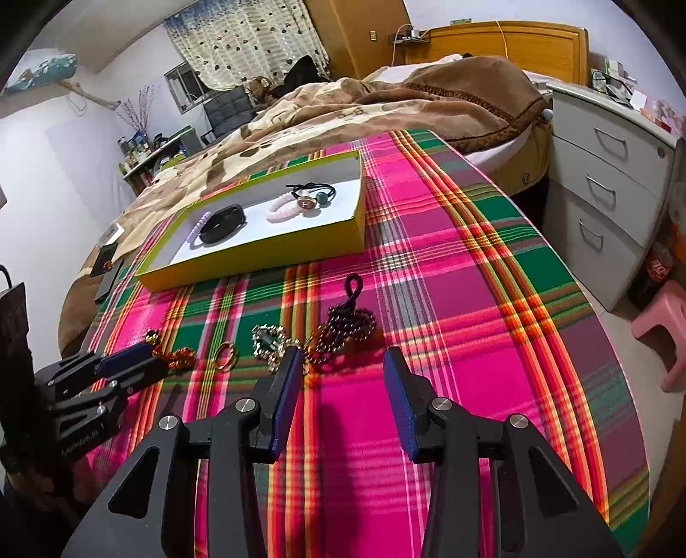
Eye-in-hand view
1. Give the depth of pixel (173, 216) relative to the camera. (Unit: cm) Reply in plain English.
Pixel (173, 216) sits about 46.2 centimeters away.
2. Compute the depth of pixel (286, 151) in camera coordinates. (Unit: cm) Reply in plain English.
Depth: 65.8 centimeters.
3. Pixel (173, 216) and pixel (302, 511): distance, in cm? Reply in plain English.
approx 56.2 centimeters
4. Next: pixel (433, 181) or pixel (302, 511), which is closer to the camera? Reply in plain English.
Pixel (302, 511) is in front.
